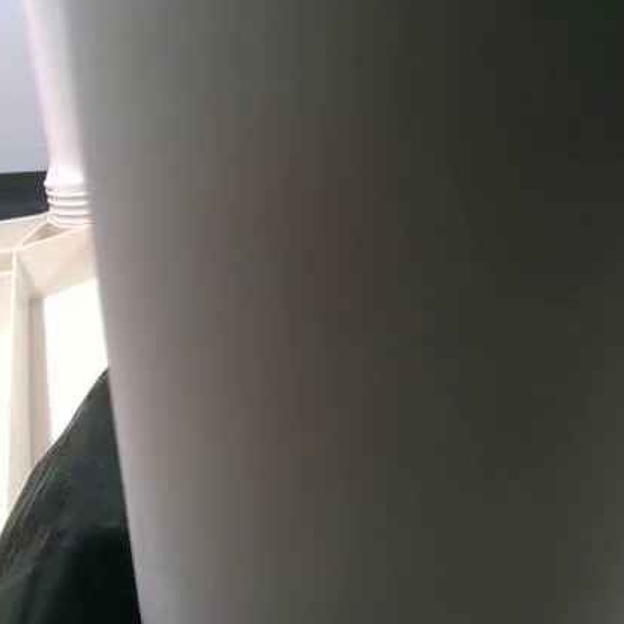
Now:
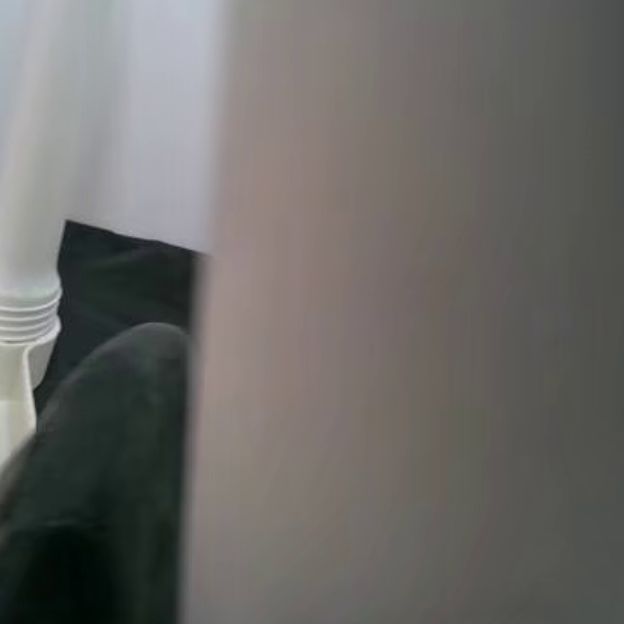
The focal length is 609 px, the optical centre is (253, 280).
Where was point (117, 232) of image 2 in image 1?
hidden
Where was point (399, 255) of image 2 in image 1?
out of view
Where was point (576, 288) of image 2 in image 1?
out of view
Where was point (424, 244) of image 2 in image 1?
out of view
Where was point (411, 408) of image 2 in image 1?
out of view
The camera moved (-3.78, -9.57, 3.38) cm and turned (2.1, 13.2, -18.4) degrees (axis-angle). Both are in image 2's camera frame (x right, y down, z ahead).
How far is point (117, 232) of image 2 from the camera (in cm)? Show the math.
In image 1: hidden, so can't triangulate
Depth ≈ 54.0 cm
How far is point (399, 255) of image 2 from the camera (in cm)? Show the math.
In image 1: out of view, so can't triangulate
Depth ≈ 8.2 cm
